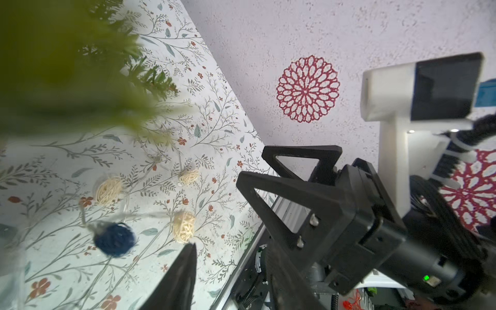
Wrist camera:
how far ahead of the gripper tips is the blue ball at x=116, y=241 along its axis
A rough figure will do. Around 10 centimeters to go.
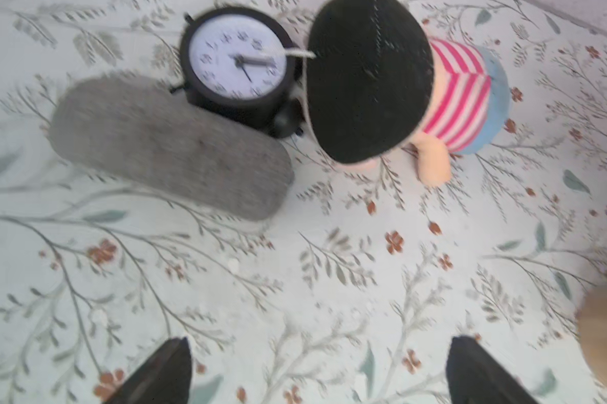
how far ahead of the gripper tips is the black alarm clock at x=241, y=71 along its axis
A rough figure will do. Around 20 centimeters to go.
